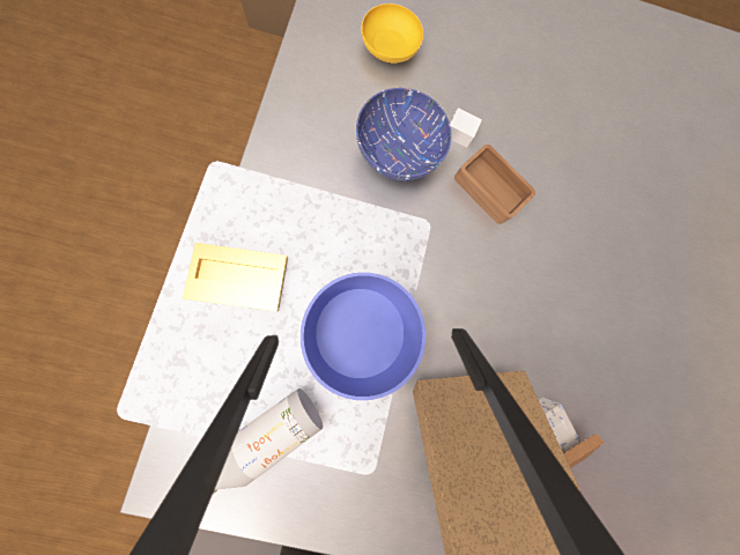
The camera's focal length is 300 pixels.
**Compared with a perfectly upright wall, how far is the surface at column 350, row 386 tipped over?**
~7°.

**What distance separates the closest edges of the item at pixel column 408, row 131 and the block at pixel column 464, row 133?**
~20 mm.

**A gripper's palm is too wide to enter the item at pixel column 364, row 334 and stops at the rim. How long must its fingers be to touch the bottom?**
~70 mm.

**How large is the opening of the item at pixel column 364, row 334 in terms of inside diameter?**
~147 mm.

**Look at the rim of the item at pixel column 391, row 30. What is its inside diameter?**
~102 mm.

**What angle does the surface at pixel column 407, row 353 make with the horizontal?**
~80°.

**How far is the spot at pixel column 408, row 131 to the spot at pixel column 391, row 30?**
~194 mm.

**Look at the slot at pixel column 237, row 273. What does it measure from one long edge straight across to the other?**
~29 mm.

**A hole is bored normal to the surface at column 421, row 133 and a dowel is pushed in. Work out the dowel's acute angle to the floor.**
~48°.

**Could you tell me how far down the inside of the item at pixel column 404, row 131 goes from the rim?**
~52 mm.

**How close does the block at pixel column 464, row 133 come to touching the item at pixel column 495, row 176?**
~21 mm.

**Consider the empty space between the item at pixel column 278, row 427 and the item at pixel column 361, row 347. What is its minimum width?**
~35 mm.

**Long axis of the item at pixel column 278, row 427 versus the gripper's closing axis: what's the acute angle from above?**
~33°.

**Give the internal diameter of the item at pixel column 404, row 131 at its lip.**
~139 mm.

